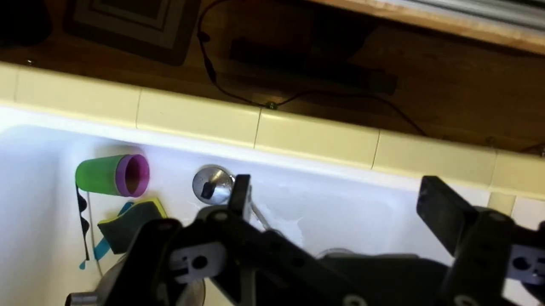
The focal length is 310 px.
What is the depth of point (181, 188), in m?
0.602
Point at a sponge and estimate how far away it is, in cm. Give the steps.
Pixel: (127, 225)
Edge pixels: (106, 240), (164, 210)
Size in pixels = √((164 − 106)² + (240 − 210)²) = 65 px
Real size ≈ 13.5 cm
Distance from the camera = focal length × real size ÷ size in pixels = 310 × 13.5 ÷ 65 = 64.4 cm
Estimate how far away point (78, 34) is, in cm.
140.6
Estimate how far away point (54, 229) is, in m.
0.622
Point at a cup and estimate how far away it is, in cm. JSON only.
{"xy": [100, 175], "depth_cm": 56.2}
